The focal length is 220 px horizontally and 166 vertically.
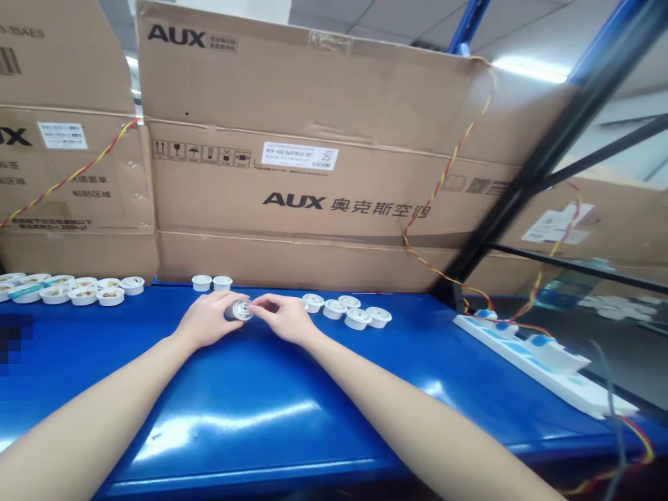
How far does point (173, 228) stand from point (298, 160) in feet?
1.07

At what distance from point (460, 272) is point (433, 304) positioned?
0.453 ft

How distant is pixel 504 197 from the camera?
2.275ft

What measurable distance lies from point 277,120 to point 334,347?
1.641 ft

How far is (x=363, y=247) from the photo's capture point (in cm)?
60.8

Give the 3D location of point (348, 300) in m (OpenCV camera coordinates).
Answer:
(0.026, 0.154, 0.556)

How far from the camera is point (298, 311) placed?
0.36 metres

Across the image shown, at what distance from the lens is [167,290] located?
0.43m

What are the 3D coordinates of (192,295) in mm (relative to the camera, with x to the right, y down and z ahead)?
(-335, 148, 460)

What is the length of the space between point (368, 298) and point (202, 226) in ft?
1.71

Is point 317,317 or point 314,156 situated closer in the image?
point 314,156

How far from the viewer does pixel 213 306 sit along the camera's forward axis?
0.999ft

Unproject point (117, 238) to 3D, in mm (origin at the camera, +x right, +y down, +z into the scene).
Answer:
(-446, -35, 345)

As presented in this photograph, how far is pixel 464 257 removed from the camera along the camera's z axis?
0.77m

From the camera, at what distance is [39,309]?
0.825 ft

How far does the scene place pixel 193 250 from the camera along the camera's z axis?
44.4cm

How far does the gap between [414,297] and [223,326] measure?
1.954 ft

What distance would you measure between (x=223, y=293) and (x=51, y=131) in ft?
1.52

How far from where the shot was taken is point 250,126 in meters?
0.37
